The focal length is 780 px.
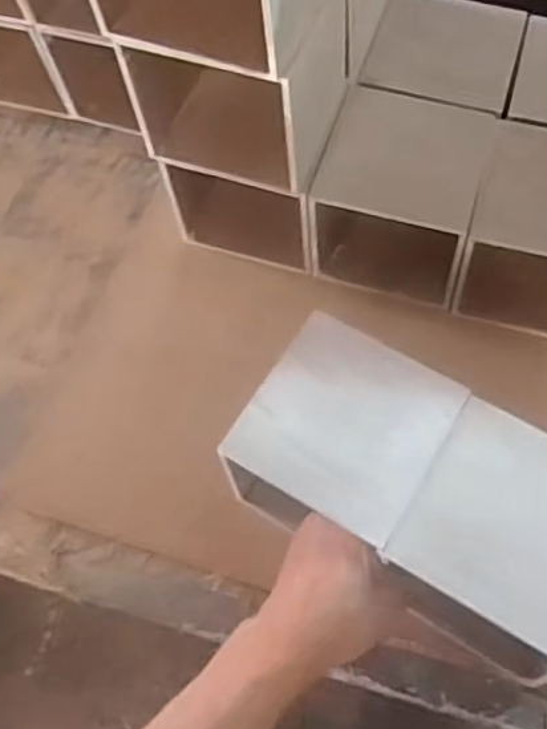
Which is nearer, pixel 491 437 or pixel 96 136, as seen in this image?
pixel 491 437

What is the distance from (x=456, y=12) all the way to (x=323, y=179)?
0.672 feet

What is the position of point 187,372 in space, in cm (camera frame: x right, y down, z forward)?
(-6.7, 0.5, 62.8)

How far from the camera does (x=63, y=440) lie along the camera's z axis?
1.990 feet

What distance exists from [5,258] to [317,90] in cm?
32.9

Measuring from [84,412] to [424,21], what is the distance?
41.0 centimetres

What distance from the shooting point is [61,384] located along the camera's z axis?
625 millimetres

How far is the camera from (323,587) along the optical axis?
17.42 inches

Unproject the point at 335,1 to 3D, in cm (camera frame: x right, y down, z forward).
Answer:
(3.9, -23.2, 47.8)

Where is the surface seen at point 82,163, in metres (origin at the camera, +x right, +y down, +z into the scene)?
(-0.174, -0.185, 0.718)

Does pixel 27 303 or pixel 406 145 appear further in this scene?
pixel 27 303

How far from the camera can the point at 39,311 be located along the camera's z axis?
65.3cm

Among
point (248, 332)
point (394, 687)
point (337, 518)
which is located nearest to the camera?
point (337, 518)

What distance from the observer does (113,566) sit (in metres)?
0.56

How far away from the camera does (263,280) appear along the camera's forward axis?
0.64 m

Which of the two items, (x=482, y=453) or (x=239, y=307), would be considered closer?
(x=482, y=453)

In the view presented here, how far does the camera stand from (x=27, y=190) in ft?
2.36

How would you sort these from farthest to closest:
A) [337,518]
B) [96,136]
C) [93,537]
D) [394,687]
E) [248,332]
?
[96,136], [248,332], [93,537], [394,687], [337,518]

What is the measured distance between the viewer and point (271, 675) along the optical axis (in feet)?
1.38

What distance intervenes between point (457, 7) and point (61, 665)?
1148 mm

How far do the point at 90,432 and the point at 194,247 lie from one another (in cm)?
17.0

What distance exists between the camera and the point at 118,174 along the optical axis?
2.290 feet

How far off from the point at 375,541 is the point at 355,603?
37 millimetres
